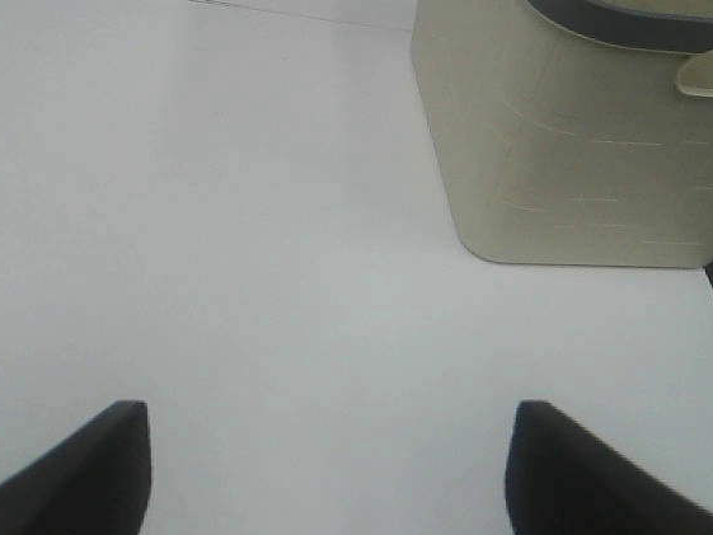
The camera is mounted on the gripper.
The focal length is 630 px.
- alignment offset from the gripper's centerline to the beige bin seen at (572,139) (inches): right: 5.9, up: 0.7
- jaw tips to the beige bin seen at (572,139) forward along the approach axis (inches): 11.0
